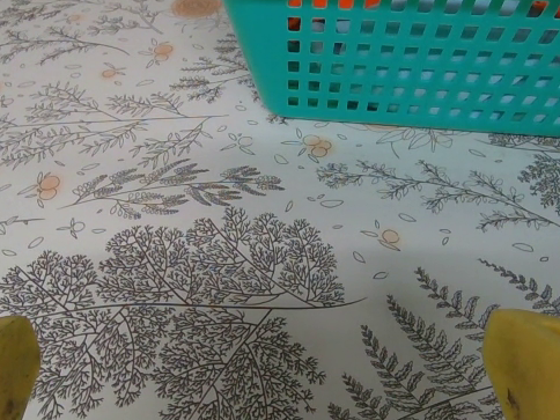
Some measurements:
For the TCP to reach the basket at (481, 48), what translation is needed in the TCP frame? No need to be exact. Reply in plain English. Approximately 10 cm to the right, 3 cm up and 13 cm forward.
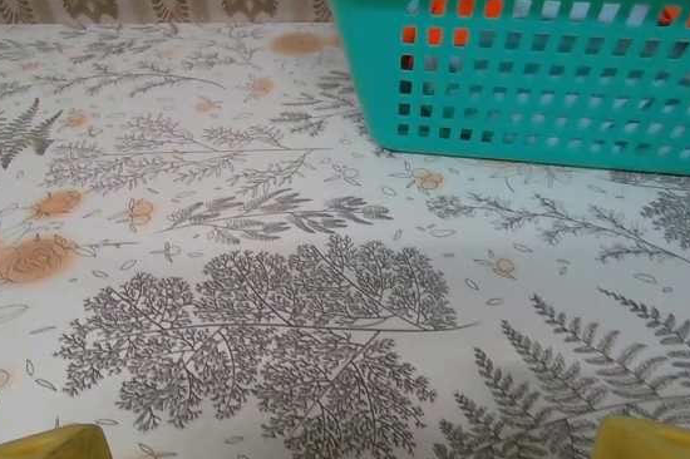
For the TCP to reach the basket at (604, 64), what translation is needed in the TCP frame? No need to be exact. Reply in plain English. Approximately 11 cm to the right, 6 cm up and 15 cm forward.
